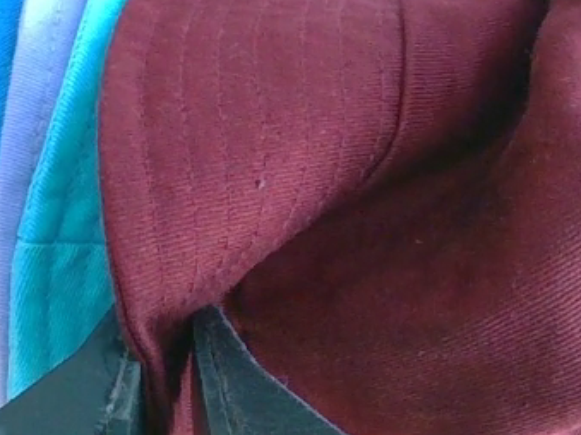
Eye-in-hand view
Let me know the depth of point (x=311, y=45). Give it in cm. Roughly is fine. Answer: 13 centimeters, roughly.
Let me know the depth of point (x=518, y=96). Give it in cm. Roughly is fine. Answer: 14 centimeters, roughly.
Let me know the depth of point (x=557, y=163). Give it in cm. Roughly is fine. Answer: 13 centimeters, roughly.
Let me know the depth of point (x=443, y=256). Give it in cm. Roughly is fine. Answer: 13 centimeters, roughly.
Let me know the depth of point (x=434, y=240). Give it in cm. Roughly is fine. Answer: 14 centimeters, roughly.
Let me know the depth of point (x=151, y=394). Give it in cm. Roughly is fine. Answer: 11 centimeters, roughly.
